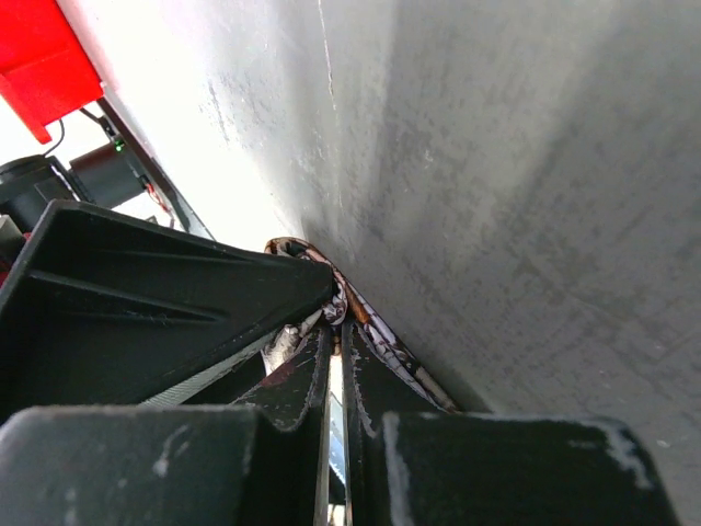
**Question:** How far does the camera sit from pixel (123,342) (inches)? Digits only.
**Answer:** 4.4

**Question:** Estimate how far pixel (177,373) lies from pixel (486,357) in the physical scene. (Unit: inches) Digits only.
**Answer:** 2.9

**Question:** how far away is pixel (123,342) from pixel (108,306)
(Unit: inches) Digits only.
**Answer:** 0.4

